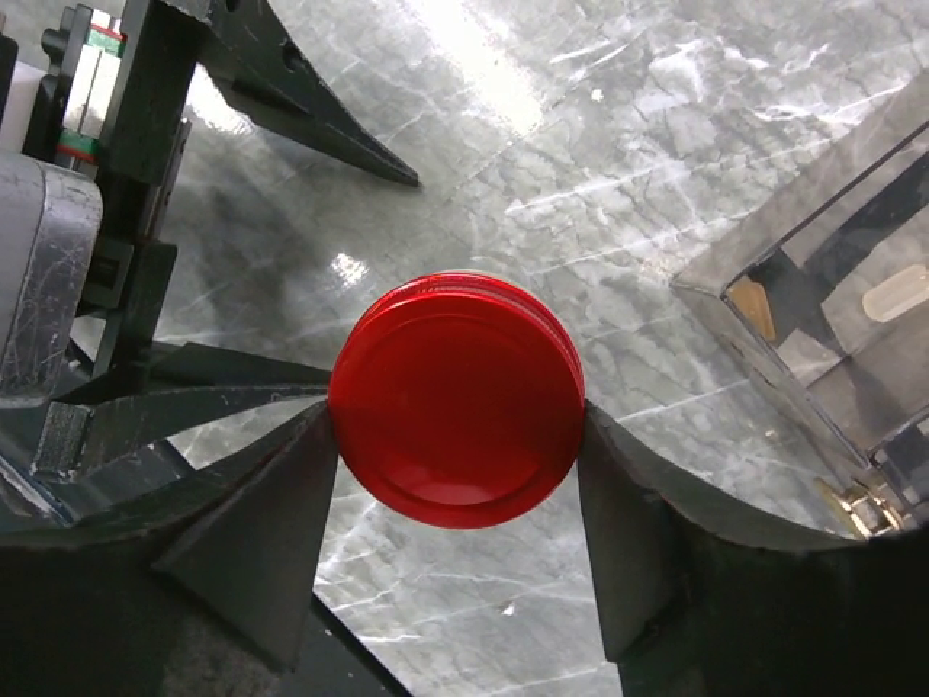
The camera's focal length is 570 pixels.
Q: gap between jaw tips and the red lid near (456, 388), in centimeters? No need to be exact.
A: 2cm
